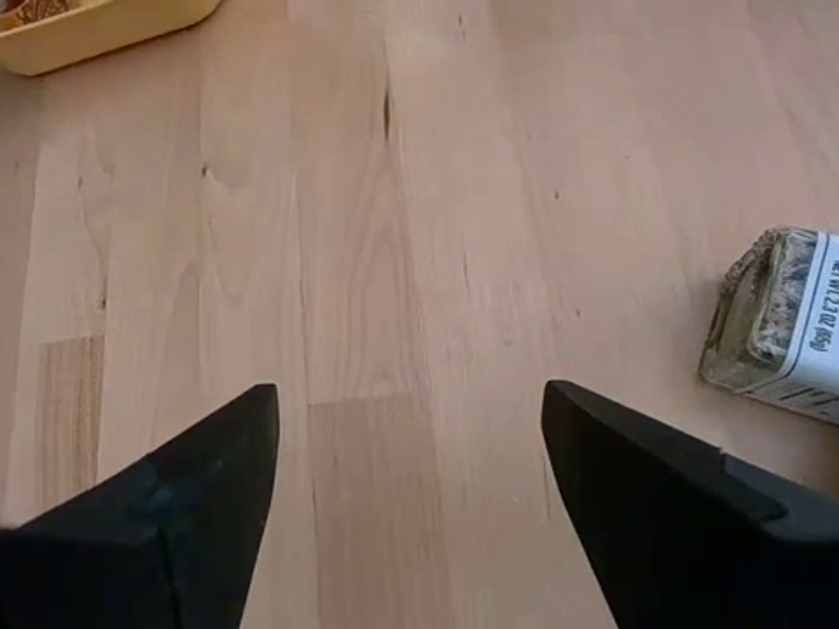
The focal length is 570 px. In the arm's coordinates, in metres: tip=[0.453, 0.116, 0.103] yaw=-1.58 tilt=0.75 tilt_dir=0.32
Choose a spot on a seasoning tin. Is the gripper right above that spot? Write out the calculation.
Seasoning tin: at (820, 336)
Going straight down, the gripper lands at: (462, 458)
Offset right in the image ≈ 0.098 m
Offset up in the image ≈ 0.025 m
Image right, in the arm's axes = (cos(yaw), sin(yaw)) = (cos(-1.58), sin(-1.58)) = (-0.009, -1.000)
Image up, in the arm's axes = (-sin(yaw), cos(yaw)) = (1.000, -0.009)
Move = offset right · image right + offset up · image up = 0.098 · (-0.009, -1.000) + 0.025 · (1.000, -0.009) = (0.024, -0.098) m
New position = tip + move = (0.453, 0.116) + (0.024, -0.098) = (0.477, 0.018) m
Distance to move = √(0.024² + (-0.098)²) = 0.101 m
Lined up (within 0.02 m)? 0.101 ≥ 0.02, so no
